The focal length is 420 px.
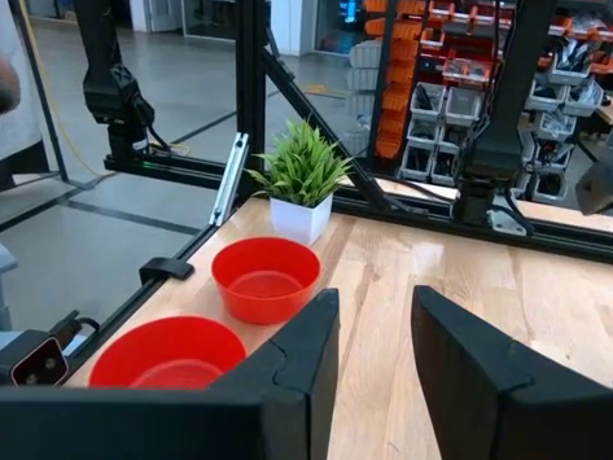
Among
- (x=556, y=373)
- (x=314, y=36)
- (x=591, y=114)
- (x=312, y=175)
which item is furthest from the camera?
(x=314, y=36)

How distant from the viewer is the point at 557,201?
81.41 inches

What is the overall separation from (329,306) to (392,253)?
505 millimetres

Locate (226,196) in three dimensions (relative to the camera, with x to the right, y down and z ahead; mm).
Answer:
(-119, -50, 640)

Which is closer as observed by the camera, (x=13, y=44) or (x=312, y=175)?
(x=312, y=175)

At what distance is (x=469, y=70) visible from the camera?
1.946 metres

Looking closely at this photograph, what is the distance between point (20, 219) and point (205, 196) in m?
0.881

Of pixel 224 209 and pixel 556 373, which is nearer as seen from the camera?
pixel 556 373

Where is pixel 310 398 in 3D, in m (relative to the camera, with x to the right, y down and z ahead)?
(0.001, 0.024, 0.059)

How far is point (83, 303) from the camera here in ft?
5.255

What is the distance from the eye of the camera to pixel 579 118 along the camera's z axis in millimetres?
1853

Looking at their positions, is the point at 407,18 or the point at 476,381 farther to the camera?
the point at 407,18

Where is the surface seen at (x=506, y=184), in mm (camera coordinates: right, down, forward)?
(292, -66, 597)

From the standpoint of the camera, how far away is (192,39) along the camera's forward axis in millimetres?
5456

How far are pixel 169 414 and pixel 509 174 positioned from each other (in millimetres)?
623

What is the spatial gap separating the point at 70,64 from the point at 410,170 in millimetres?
3768

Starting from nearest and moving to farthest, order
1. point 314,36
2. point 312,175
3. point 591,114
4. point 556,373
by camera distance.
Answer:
1. point 556,373
2. point 312,175
3. point 591,114
4. point 314,36

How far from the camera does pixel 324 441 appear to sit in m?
0.077

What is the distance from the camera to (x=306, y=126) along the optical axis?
0.534 m

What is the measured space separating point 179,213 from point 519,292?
1960mm

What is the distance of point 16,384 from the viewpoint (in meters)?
0.326

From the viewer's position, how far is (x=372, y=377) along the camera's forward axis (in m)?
0.393

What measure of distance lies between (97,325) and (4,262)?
1.661 ft
